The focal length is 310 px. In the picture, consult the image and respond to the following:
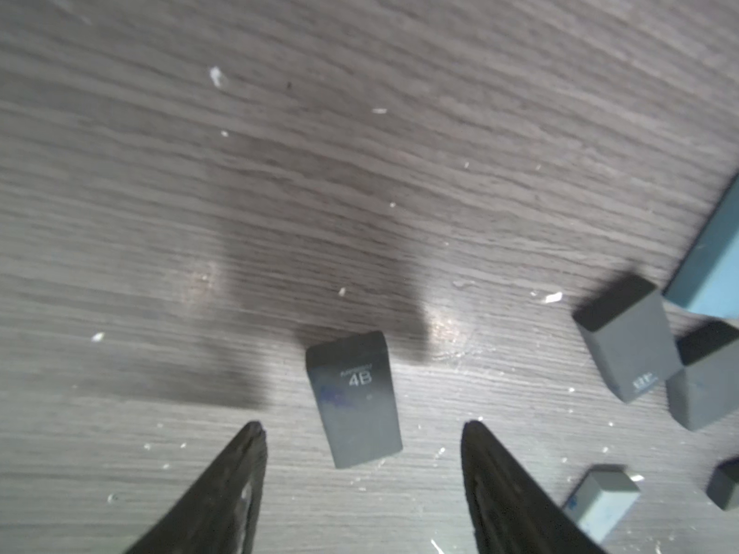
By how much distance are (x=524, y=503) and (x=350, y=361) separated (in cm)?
5.0

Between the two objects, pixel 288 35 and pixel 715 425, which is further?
pixel 715 425

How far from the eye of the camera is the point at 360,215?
0.082 m

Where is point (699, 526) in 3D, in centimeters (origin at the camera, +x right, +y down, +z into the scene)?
(20.9, 14.9, 21.0)

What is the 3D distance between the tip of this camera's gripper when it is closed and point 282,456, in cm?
3.6

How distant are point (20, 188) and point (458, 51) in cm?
10.3

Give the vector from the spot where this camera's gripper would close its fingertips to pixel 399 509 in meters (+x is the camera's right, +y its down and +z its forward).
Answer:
(0.017, 0.050, 0.045)

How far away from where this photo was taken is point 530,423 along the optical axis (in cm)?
13.4

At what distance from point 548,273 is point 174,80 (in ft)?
0.373

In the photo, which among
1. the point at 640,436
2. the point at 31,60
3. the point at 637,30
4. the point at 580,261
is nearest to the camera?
the point at 31,60

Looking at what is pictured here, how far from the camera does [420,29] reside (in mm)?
67

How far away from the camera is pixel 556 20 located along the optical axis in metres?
0.072

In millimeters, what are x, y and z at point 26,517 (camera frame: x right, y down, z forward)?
(-117, 77, 103)

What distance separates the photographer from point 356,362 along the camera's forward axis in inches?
3.67

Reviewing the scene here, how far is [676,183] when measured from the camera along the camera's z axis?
0.098 m

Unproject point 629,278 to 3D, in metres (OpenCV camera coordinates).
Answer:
(0.089, 0.000, 0.110)

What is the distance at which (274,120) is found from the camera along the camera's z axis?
0.069 metres

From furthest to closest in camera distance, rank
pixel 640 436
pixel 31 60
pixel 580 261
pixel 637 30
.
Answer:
pixel 640 436 > pixel 580 261 > pixel 637 30 > pixel 31 60

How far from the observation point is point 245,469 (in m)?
0.081

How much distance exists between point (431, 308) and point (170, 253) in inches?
2.97

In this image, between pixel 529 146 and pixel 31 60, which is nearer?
pixel 31 60

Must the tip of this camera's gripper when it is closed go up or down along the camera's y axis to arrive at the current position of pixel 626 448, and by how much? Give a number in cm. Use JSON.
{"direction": "down", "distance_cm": 3.0}

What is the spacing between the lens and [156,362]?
0.291 feet

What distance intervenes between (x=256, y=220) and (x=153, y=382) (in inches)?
2.28

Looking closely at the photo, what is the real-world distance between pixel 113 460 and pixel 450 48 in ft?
0.495

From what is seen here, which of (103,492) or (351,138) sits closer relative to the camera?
(351,138)

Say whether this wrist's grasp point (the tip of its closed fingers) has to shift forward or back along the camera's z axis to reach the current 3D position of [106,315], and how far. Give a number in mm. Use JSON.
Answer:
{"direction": "back", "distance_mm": 17}
